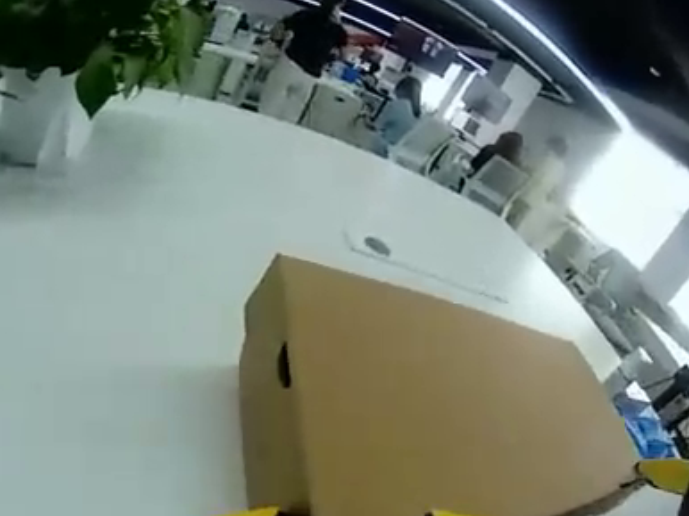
> Between point (532, 488) and point (502, 84), what's the distance?
[A] 367.8 in [B] 957.7 in [C] 227.9 in [D] 593.5 in
[C] 227.9 in
> Is point (65, 172) nearer than 30 in to the camera or not?
[A] Yes [B] No
[A] Yes
> If you measured from the camera, would point (107, 377) or point (65, 400) be closer?
[A] point (65, 400) [B] point (107, 377)
[A] point (65, 400)
